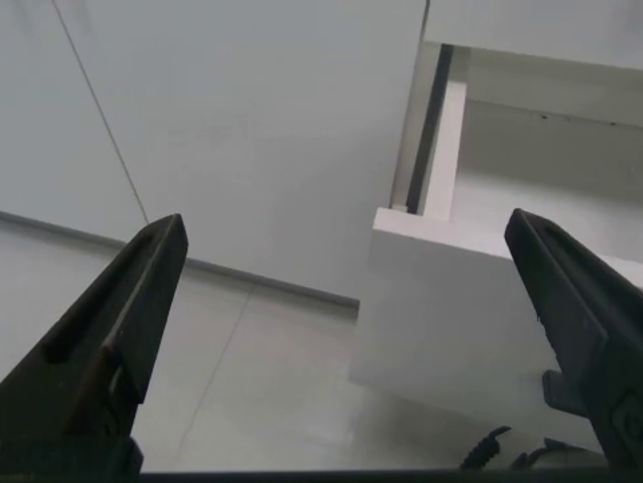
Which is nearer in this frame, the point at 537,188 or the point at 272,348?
the point at 537,188

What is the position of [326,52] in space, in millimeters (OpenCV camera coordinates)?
(4, -181, 423)

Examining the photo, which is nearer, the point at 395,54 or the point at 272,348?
the point at 395,54

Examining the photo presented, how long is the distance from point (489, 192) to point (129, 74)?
0.438 meters

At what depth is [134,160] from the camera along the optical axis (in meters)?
0.608

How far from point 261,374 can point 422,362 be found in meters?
0.455

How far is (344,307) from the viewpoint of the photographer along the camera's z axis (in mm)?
825

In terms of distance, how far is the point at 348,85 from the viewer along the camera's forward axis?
44.2 cm

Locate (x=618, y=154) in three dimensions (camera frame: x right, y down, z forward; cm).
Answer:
(37.5, -10.9, 55.4)

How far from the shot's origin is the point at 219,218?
656mm

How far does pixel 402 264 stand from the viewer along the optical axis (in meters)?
0.259

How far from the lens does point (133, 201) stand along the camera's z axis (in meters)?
0.682

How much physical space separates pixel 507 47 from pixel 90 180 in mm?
598

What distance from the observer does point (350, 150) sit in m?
0.503

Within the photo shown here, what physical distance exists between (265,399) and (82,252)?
496 mm

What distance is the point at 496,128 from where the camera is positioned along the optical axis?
586 mm

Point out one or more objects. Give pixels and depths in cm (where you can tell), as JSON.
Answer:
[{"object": "pulled-out drawer", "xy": [519, 289]}, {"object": "floor", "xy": [10, 282], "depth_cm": 83.9}]

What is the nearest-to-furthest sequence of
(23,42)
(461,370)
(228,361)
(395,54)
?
1. (461,370)
2. (395,54)
3. (23,42)
4. (228,361)
